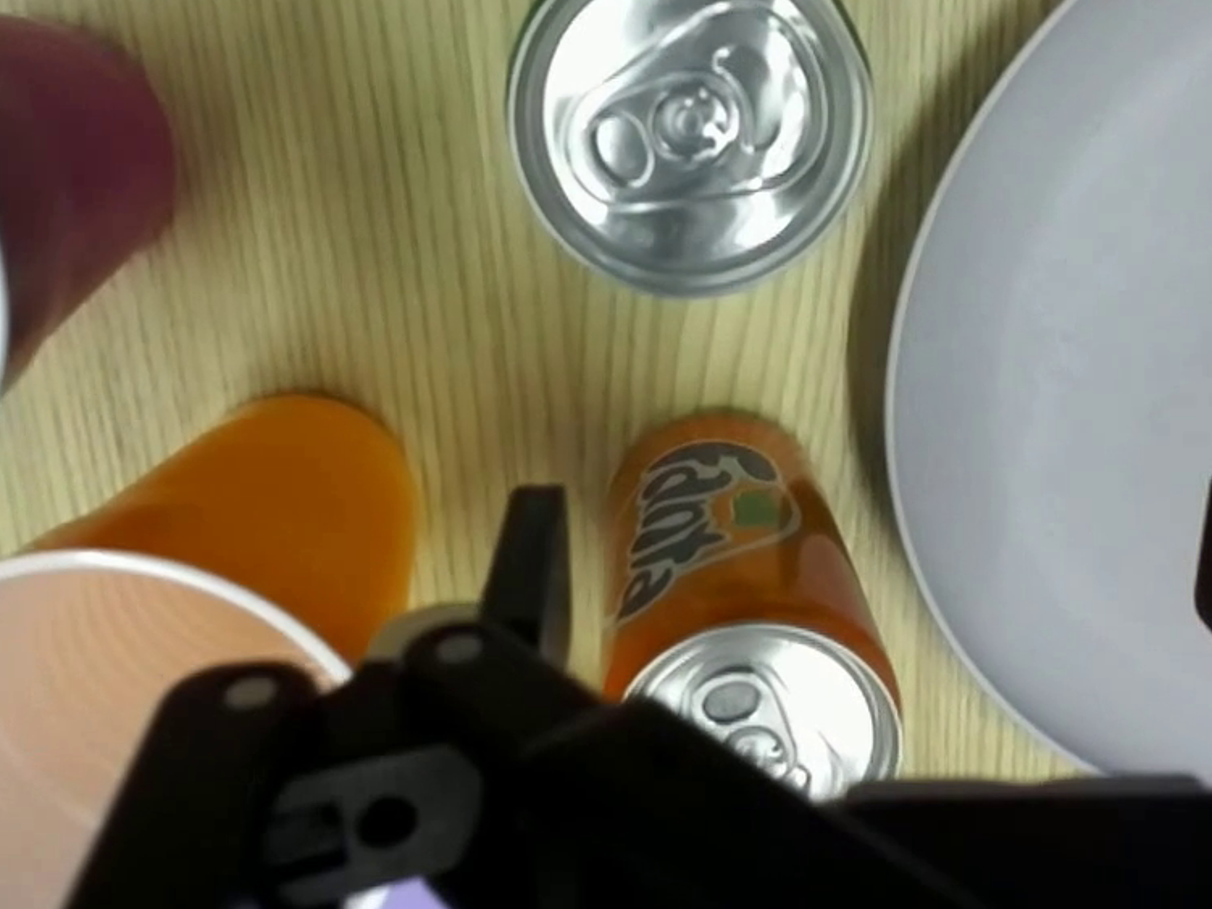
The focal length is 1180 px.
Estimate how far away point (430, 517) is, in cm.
31.1
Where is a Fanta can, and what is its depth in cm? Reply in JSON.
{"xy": [743, 643], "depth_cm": 19.9}
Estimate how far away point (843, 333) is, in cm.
29.7
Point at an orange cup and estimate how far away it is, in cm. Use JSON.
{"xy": [276, 506], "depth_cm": 22.3}
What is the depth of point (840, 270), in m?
0.291
